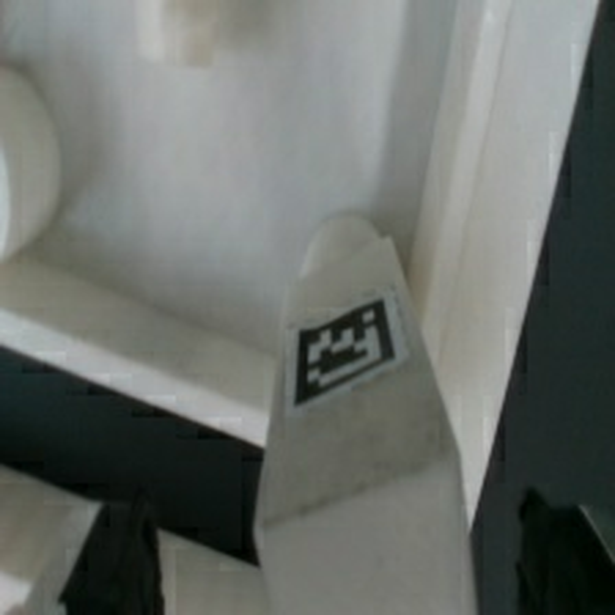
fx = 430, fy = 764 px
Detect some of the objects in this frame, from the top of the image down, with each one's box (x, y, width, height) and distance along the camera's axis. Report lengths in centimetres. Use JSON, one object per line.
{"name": "white tray", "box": [0, 0, 599, 516], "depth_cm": 14.5}
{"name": "white round object", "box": [0, 69, 60, 192], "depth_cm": 13.6}
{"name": "white round object", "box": [302, 214, 77, 61], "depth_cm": 13.6}
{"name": "white block with marker", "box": [255, 239, 220, 376], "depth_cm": 6.2}

